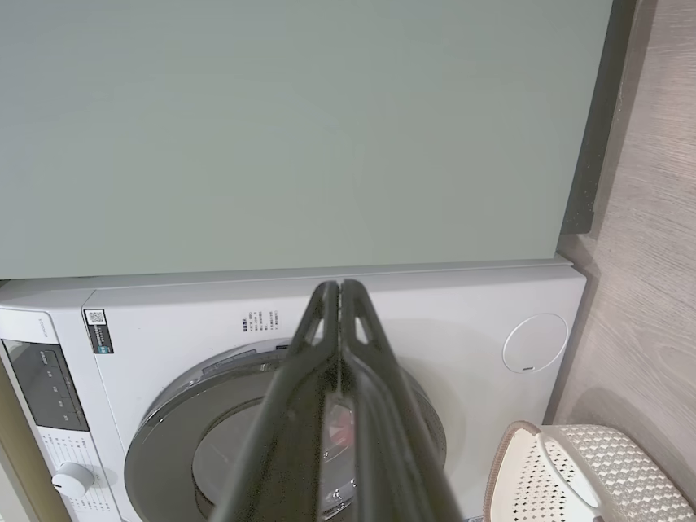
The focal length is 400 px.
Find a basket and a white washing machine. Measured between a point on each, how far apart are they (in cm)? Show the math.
Basket: at (575, 474), depth ~ 50.6 cm
White washing machine: at (144, 353), depth ~ 54.1 cm
Difference across the image ~ 59.2 cm
Depth difference = 54.1 - 50.6 = 3.5 cm
Total distance = sqrt(difference across the image**2 + depth difference**2) = sqrt(59.2**2 + 3.5**2) = 59.3 cm
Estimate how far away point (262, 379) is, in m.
0.551
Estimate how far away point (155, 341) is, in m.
0.537
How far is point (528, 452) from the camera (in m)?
0.639
